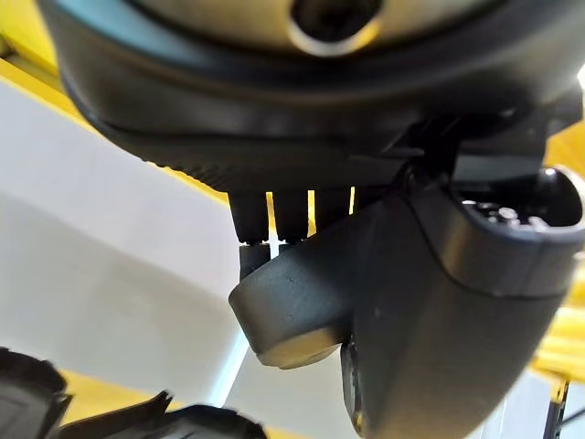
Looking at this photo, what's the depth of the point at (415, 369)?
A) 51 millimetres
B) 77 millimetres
B) 77 millimetres

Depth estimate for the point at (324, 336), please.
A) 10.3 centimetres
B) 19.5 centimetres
A) 10.3 centimetres

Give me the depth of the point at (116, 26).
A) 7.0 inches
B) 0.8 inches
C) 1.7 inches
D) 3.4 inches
C) 1.7 inches

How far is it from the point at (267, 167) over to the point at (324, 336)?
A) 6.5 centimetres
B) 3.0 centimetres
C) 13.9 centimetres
A) 6.5 centimetres

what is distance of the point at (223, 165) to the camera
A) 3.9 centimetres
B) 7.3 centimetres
B) 7.3 centimetres

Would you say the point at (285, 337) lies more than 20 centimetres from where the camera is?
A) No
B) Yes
A) No

